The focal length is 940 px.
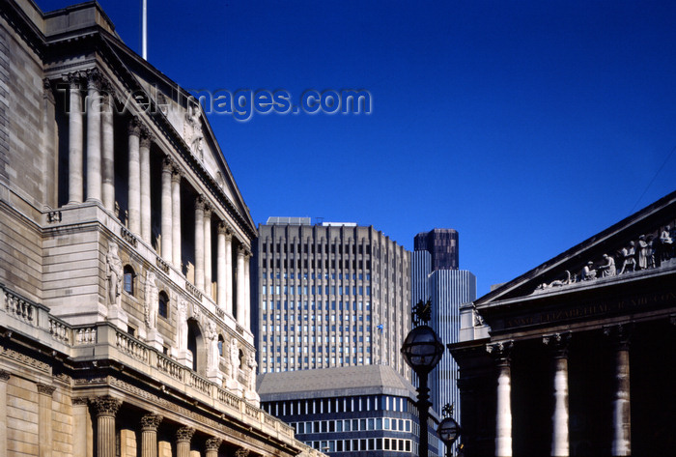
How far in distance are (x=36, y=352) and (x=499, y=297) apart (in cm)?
3255

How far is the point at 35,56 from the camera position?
167 feet

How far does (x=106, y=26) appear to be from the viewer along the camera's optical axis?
54.7m

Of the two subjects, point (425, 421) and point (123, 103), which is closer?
point (425, 421)

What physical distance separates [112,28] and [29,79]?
8262mm

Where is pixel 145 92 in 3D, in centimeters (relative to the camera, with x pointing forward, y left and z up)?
(5653, 1164, 823)

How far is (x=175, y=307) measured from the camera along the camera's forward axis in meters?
59.6

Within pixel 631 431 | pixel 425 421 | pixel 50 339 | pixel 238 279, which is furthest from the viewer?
pixel 238 279

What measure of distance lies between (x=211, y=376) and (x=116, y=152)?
57.2ft

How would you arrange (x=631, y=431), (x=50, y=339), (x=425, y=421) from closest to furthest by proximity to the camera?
(x=425, y=421) < (x=50, y=339) < (x=631, y=431)

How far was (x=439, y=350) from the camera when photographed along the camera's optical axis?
77.2 feet

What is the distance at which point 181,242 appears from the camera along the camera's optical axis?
6694cm

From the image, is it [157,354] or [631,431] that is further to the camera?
[631,431]

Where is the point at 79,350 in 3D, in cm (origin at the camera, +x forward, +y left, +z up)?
(4278, 1181, -556)

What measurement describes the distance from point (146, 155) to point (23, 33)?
10.8m

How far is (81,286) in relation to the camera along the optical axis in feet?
157

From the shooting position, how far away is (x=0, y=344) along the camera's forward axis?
1425 inches

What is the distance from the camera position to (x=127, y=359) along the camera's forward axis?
145ft

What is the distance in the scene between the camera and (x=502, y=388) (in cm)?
6122

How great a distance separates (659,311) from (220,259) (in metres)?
33.0

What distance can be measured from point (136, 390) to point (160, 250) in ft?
56.2

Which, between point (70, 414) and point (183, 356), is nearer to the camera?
point (70, 414)

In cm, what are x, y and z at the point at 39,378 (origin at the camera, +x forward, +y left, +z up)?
(3953, 1263, -632)
